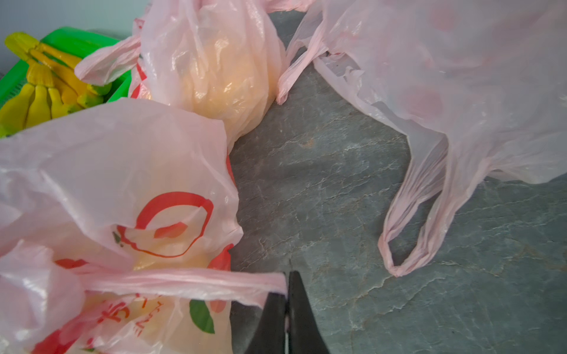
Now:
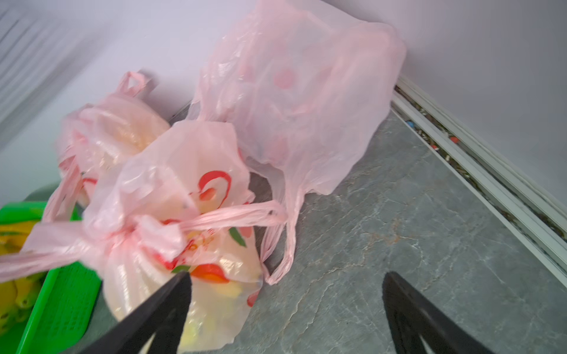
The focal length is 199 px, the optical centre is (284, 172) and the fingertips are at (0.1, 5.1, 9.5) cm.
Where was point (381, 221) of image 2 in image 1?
[545, 237]
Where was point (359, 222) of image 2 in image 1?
[508, 223]
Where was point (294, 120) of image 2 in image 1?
[454, 74]
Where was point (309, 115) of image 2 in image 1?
[483, 71]
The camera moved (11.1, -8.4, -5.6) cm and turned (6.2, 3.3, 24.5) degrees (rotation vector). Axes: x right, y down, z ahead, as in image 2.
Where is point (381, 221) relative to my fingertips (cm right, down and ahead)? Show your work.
In image 1: (545, 237)
Lens distortion: small
With the camera's turn undone = (545, 237) rotated by (-6.2, -3.3, -24.5) degrees = (526, 148)
Shift in x = 526 - 381 = 145 px
Pixels from centre = 526 - 284 = 242 px
Depth = (focal length * move right - pixels from centre * move ahead) / shift = (199 * 11.1 - 242 * (-5.6)) / 145 = (2208.9 - (-1355.2)) / 145 = 3564.1 / 145 = 24.6 cm
Right of the camera ~ 12.0 cm
Down from the camera ~ 5.7 cm
From the fingertips = (right, down, depth) - fingertips = (12.0, 5.7, 24.6) - (0.1, 5.1, 9.5) = (11.9, 0.6, 15.1) cm
Between the fingers? no
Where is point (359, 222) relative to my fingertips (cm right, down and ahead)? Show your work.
In image 1: (508, 223)
Lens distortion: small
With the camera's turn undone = (508, 223) rotated by (-6.2, -3.3, -24.5) degrees = (490, 151)
Shift in x = 490 - 359 = 131 px
Pixels from centre = 490 - 284 = 206 px
Depth = (focal length * move right - pixels from centre * move ahead) / shift = (199 * 11.1 - 206 * (-5.6)) / 131 = (2208.9 - (-1153.6)) / 131 = 3362.5 / 131 = 25.7 cm
Right of the camera ~ 9.6 cm
Down from the camera ~ 6.0 cm
From the fingertips = (right, down, depth) - fingertips = (9.6, 6.0, 25.7) - (0.1, 5.1, 9.5) = (9.5, 0.9, 16.2) cm
Between the fingers? no
